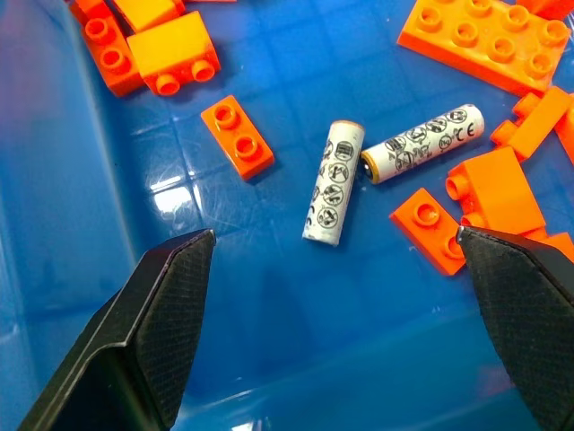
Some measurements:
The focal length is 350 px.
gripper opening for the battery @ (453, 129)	13 mm
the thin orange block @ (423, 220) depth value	130 mm
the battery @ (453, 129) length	50 mm
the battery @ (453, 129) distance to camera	134 mm
